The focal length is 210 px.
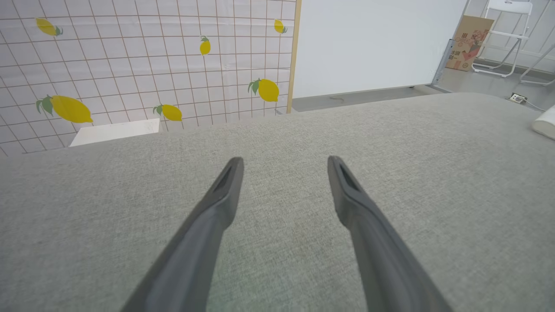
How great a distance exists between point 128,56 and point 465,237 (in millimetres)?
744

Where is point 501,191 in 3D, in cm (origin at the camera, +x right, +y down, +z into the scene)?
(18.7, 3.7, 16.7)

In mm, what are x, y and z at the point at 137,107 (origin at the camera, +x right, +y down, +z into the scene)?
(-430, -121, 641)

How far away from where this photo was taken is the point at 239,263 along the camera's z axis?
11.0 cm

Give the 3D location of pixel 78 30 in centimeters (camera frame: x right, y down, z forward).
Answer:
(-48.5, -28.4, 49.0)

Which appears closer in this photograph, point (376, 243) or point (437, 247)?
point (376, 243)

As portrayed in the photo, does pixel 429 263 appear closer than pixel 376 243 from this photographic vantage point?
No

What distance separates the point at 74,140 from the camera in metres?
0.56

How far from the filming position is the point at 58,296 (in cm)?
9.1

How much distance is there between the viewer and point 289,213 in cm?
13.8

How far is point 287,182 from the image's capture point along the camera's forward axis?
163mm

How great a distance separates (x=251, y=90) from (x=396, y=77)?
966 mm

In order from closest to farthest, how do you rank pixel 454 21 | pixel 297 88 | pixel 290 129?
pixel 290 129
pixel 297 88
pixel 454 21

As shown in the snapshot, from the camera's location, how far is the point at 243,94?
2.468 ft

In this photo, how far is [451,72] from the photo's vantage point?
210.2cm

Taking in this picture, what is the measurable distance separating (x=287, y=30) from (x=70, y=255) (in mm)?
745

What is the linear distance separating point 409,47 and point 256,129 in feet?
4.28

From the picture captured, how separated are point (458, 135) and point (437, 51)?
1.39 m

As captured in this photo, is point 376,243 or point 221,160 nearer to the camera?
point 376,243

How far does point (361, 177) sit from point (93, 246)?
0.18 meters

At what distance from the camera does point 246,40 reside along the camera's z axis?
657mm

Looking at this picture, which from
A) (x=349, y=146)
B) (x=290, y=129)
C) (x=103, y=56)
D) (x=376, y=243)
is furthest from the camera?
(x=103, y=56)

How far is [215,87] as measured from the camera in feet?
2.30
